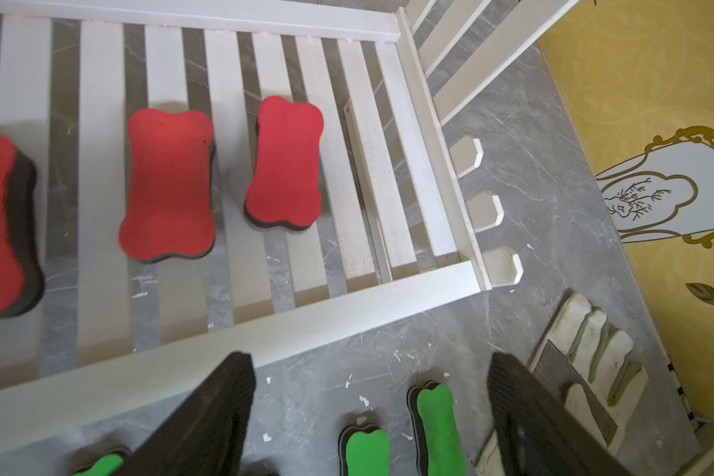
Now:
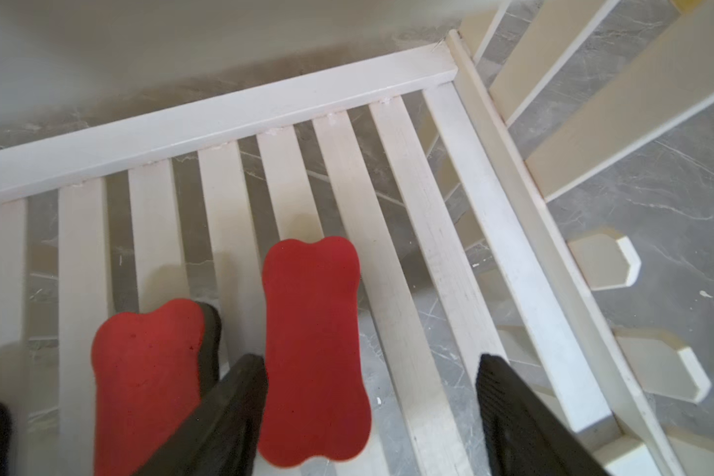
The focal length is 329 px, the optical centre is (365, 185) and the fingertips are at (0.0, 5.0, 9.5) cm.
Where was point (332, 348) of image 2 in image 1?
[300, 164]
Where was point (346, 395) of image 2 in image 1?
[307, 191]
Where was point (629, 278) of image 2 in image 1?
[476, 161]
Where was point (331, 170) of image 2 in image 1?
[306, 74]
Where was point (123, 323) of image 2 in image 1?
[152, 115]
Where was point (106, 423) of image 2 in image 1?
[139, 171]
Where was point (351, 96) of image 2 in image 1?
[326, 27]
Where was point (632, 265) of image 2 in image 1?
[478, 152]
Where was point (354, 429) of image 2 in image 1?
[309, 210]
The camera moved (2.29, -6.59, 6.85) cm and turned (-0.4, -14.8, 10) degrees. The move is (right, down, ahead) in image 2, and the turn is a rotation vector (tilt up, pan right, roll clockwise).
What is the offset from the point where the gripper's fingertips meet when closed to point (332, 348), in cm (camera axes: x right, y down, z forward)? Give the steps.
In image 1: (300, 164)
Lens distortion: small
Without the rotation = (300, 164) rotated by (0.4, 14.8, -10) degrees = (383, 166)
Parallax in y = 166 - 348 = -182 px
Pixels from centre = 166 - 185 = -19 px
Depth = (focal length * move down - pixels from centre * move ahead) / parallax = (329 * (-6.59) - (-19) * 6.85) / (-182) = (-2168.11 - (-130.15)) / (-182) = -2037.96 / (-182) = 11.2 cm
Right of the camera ≈ -1.1 cm
Down from the camera ≈ 5.2 cm
Offset = (right, down, depth) - fingertips = (-1.1, 5.2, 11.2) - (0.0, 5.0, 9.5) = (-1.1, 0.2, 1.7) cm
Is that point where the fingertips would close? maybe
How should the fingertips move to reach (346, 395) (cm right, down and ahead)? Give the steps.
In image 1: (307, 191)
Lens distortion: small
Without the rotation = (307, 191) rotated by (0.4, 14.8, -10) degrees = (394, 191)
Parallax in y = 191 - 395 = -204 px
Pixels from centre = 191 - 185 = 6 px
Depth = (focal length * move down - pixels from centre * move ahead) / parallax = (329 * (-6.59) - 6 * 6.85) / (-204) = (-2168.11 - 41.1) / (-204) = -2209.21 / (-204) = 10.8 cm
Right of the camera ≈ -0.6 cm
Down from the camera ≈ 6.5 cm
Offset = (right, down, depth) - fingertips = (-0.6, 6.5, 10.8) - (0.0, 5.0, 9.5) = (-0.6, 1.5, 1.3) cm
Is that point where the fingertips would close? no
